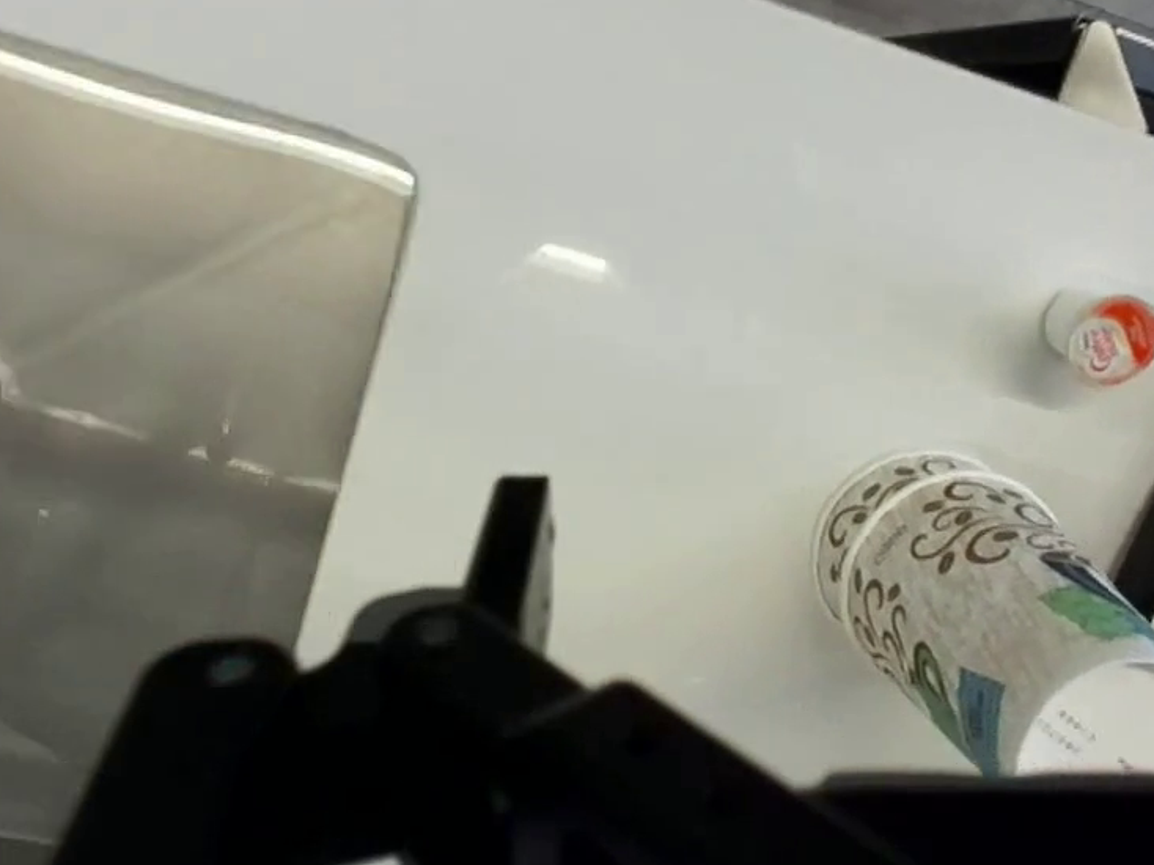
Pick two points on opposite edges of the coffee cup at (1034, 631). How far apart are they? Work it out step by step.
Real span ≈ 7.0 cm
Endpoints: (933, 725), (1100, 571)
Span in pixels = sqrt((1100 - 933)^2 + (725 - 571)^2) = 227 px
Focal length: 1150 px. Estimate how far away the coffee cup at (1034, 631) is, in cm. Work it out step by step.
Distance = focal length * real span / span in pixels = 1150 * 7.0 / 227 = 35.5 cm
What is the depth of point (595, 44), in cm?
38.8
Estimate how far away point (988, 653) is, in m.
0.333
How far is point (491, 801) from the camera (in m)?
0.100
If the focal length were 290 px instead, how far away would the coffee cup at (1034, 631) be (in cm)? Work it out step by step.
Distance = focal length * real span / span in pixels = 290 * 7.0 / 227 = 8.9 cm
